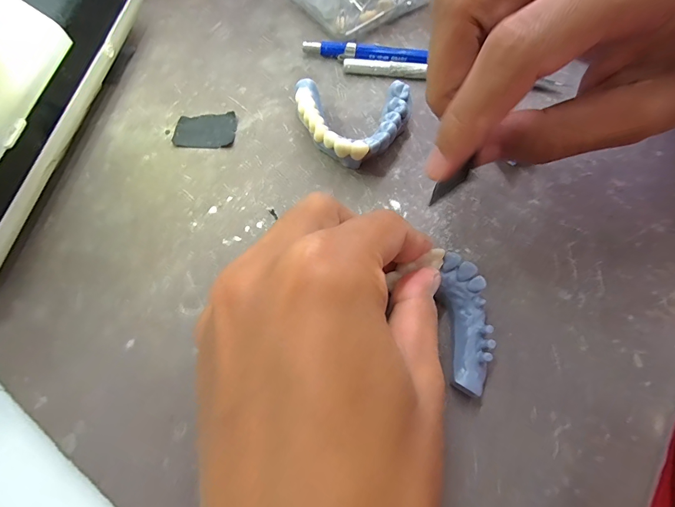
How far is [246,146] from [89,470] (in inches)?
6.38

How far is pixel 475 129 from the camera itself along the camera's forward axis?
4.56 inches

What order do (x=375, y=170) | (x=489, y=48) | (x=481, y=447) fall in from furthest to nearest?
(x=375, y=170) → (x=481, y=447) → (x=489, y=48)

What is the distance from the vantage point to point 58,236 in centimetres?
17.4

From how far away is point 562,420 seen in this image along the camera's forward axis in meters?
0.155

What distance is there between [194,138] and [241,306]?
0.145m

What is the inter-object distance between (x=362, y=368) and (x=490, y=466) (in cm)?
10.5

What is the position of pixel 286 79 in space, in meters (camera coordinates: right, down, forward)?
(-0.032, -0.108, 0.227)

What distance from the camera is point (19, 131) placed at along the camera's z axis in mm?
153

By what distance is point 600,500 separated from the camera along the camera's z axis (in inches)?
5.69

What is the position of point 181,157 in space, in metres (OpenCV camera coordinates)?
(-0.085, -0.053, 0.200)

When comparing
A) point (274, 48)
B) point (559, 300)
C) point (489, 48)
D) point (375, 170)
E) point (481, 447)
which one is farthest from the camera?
point (274, 48)

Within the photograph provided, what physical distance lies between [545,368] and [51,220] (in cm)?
24.1

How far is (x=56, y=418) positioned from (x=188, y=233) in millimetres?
91

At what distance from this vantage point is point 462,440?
152mm

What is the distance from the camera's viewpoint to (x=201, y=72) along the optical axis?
22.5 cm

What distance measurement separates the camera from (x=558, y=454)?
0.495 feet

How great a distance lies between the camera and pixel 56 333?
159mm

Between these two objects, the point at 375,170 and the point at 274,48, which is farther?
the point at 274,48

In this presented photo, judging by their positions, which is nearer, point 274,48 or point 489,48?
point 489,48

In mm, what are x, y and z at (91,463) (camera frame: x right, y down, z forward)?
(-94, 80, 139)

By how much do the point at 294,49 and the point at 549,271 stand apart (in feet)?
0.662

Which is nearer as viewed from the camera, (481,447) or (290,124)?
(481,447)
